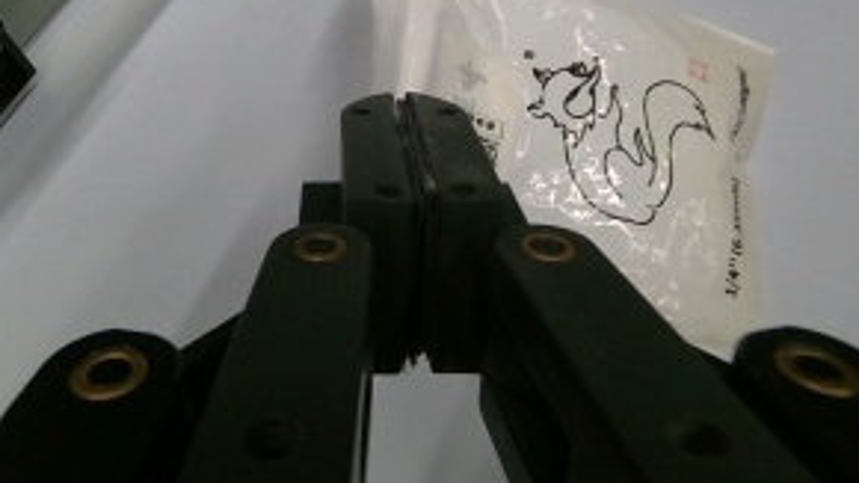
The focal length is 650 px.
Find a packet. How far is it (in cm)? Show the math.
Position in the image: (614, 93)
Edge pixels: (375, 40), (749, 204)
Size in pixels = √((749 − 375)² + (204 − 40)²) = 408 px
Actual size ≈ 8.0 cm
Depth = focal length × actual size / size in pixels = 650 × 8.0 / 408 = 12.7 cm
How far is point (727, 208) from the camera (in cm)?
12.1
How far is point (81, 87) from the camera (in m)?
0.14
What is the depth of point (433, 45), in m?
0.12
